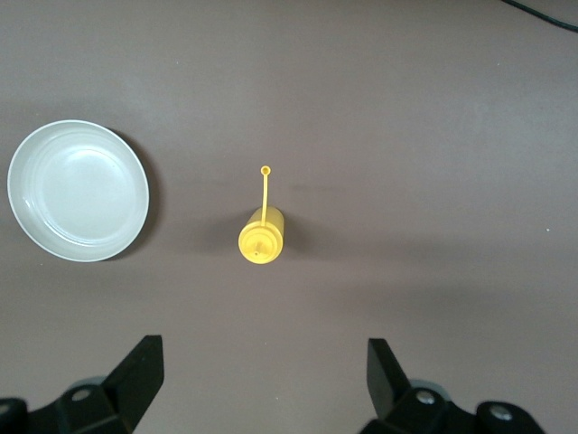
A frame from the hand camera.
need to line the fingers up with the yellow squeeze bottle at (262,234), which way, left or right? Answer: Left.
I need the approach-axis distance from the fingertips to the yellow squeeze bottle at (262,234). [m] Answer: 0.204 m.
